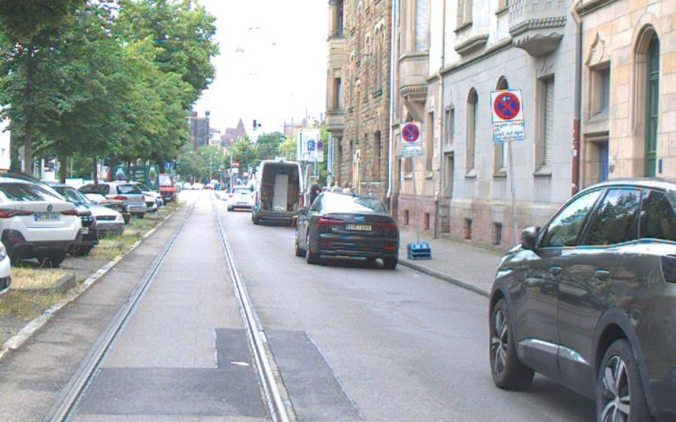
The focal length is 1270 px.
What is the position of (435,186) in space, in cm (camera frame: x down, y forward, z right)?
(-71, 3895, 292)

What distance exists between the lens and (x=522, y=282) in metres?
9.80

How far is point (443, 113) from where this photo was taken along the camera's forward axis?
3754 centimetres

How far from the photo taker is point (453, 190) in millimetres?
35870

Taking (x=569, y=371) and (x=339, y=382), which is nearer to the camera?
(x=569, y=371)

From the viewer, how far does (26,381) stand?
30.8 feet

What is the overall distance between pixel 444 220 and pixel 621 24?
1603 centimetres

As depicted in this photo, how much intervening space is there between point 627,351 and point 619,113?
14811 millimetres

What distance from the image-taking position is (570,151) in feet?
81.3

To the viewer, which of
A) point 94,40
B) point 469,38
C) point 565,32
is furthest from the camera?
point 94,40

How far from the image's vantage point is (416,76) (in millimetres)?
40624

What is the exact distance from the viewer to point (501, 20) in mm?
30565

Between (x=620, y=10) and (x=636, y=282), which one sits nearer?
(x=636, y=282)

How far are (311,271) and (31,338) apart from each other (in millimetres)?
11438

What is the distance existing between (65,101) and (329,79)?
3742 centimetres

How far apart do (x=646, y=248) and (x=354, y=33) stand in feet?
170

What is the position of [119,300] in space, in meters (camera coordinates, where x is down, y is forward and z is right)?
(1.10, 16.29, -2.82)

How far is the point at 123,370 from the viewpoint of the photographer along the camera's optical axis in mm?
10202

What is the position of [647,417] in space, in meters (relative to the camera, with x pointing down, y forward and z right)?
(1.08, 7.20, 1.69)

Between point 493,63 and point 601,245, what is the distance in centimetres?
2333

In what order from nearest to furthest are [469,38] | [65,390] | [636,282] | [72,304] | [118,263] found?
[636,282]
[65,390]
[72,304]
[118,263]
[469,38]

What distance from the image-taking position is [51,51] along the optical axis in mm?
34418

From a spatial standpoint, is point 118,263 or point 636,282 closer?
point 636,282
